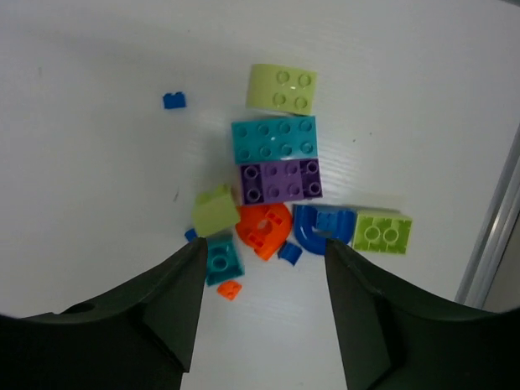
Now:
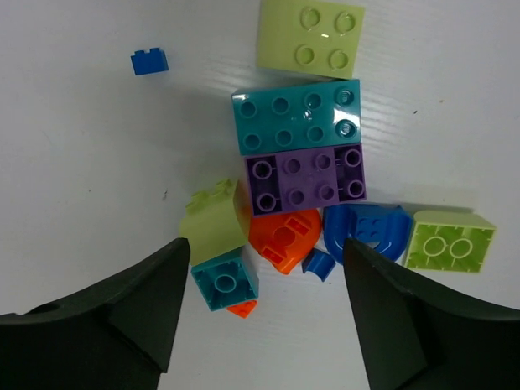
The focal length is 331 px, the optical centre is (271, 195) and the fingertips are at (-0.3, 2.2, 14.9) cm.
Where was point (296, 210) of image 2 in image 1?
[274, 202]
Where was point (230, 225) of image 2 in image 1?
[228, 211]
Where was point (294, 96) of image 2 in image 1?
[273, 124]
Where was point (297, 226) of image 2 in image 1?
[274, 217]
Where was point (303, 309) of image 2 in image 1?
[278, 292]
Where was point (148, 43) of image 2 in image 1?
[175, 89]
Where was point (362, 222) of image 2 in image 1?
[320, 215]
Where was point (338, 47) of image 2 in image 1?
[301, 95]
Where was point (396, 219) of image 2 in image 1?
[344, 213]
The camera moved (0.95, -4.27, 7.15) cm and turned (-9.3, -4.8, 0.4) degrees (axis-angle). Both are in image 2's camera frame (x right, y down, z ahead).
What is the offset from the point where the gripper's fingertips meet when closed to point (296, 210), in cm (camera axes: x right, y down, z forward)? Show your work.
Same point in image 1: (274, 202)
Lens distortion: small
Without the rotation = (274, 202) rotated by (9.3, 4.8, -0.4) degrees = (302, 148)
Shift in y = 148 − 210 = -62 px
Pixels from centre = 148 − 195 = -47 px
Depth = (focal length × move down − pixels from centre × move ahead) / shift = (331 × (-4.27) − (-47) × 7.15) / (-62) = (-1413.37 − (-336.05)) / (-62) = -1077.32 / (-62) = 17.4 cm
Right of the camera = (x − centre x) × depth / focal length = (296 − 271) × 17.4 / 331 = 1.3 cm
Down from the camera = (y − centre y) × depth / focal length = (210 − 195) × 17.4 / 331 = 0.8 cm
Offset = (right, down, depth) − fingertips = (1.3, 0.8, 17.4) − (-0.3, 2.2, 14.9) = (1.6, -1.4, 2.5) cm
Is that point where the fingertips would close? no
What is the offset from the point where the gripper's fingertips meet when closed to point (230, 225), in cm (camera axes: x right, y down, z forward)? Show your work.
Same point in image 1: (228, 211)
Lens distortion: small
Without the rotation = (228, 211) rotated by (9.3, 4.8, -0.4) degrees = (256, 157)
Shift in y = 157 − 225 = -68 px
Pixels from centre = 157 − 195 = -38 px
Depth = (focal length × move down − pixels from centre × move ahead) / shift = (331 × (-4.27) − (-38) × 7.15) / (-68) = (-1413.37 − (-271.7)) / (-68) = -1141.67 / (-68) = 16.8 cm
Right of the camera = (x − centre x) × depth / focal length = (230 − 271) × 16.8 / 331 = -2.1 cm
Down from the camera = (y − centre y) × depth / focal length = (225 − 195) × 16.8 / 331 = 1.5 cm
Offset = (right, down, depth) − fingertips = (-2.1, 1.5, 16.8) − (-0.3, 2.2, 14.9) = (-1.8, -0.7, 1.9) cm
Is that point where the fingertips would close? no
